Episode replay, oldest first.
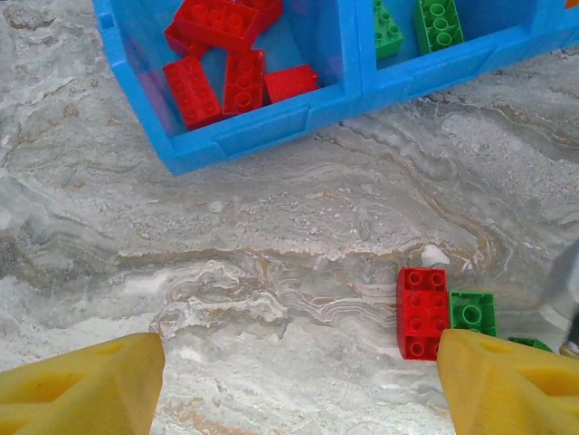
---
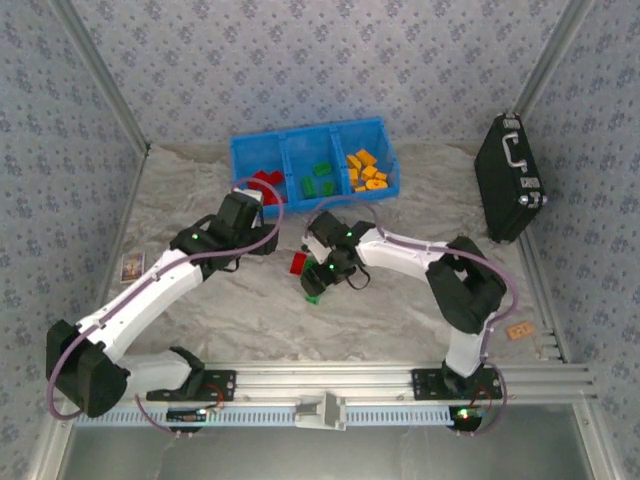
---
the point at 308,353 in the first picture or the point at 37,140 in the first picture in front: point at 308,353 in the first picture
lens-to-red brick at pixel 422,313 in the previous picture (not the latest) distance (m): 0.250
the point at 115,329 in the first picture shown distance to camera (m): 0.268
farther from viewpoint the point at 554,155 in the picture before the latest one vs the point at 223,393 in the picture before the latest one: point at 554,155 in the picture before the latest one
